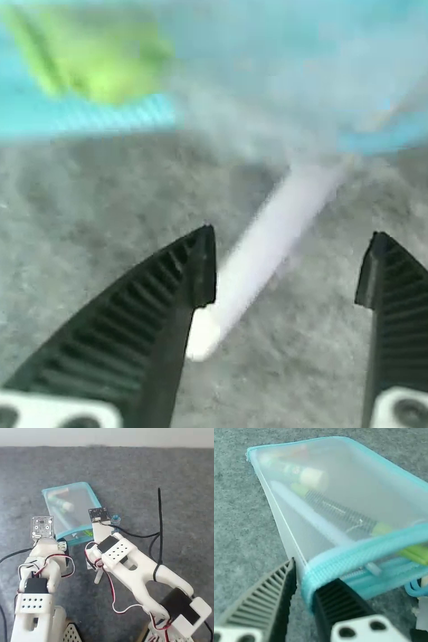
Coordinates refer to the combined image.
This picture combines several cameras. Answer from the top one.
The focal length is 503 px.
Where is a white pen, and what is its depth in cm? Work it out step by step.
Position in the image: (264, 243)
Edges: (238, 240), (276, 268)
Size in the image = √((276 - 238)² + (268 - 240)²) = 47 px
Real size ≈ 1.4 cm
Distance from the camera = focal length × real size / size in the image = 503 × 1.4 / 47 = 15.0 cm
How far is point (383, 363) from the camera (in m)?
0.086
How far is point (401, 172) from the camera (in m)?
0.134
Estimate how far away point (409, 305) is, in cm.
10.2
